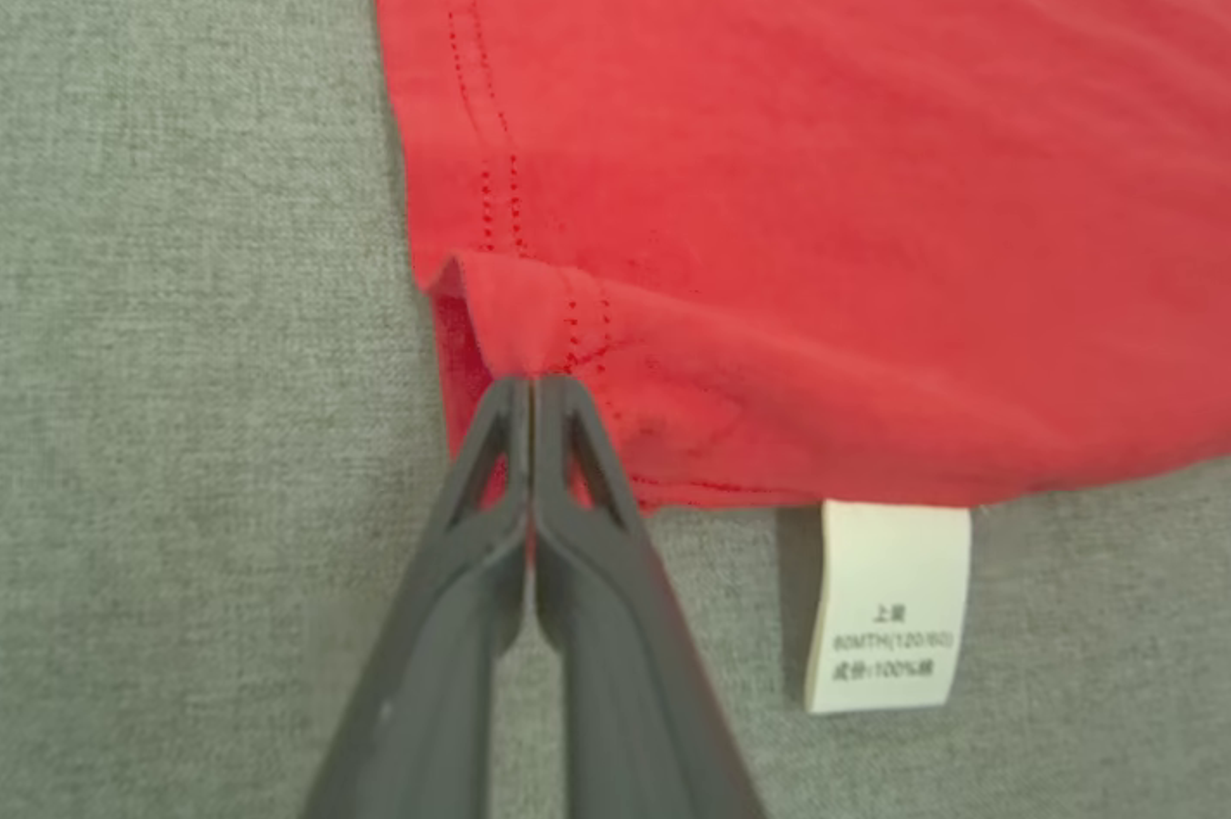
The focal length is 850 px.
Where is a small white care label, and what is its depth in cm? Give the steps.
Location: (884, 609)
Edges: (879, 710), (898, 507)
Span in the image = √((898 - 879)² + (710 - 507)²) = 204 px
Actual span ≈ 3.0 cm
Distance = focal length · actual span / span in the image = 850 · 3.0 / 204 = 12.5 cm
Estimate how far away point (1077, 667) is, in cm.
13.6
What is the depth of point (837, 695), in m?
0.121
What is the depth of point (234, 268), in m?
0.121
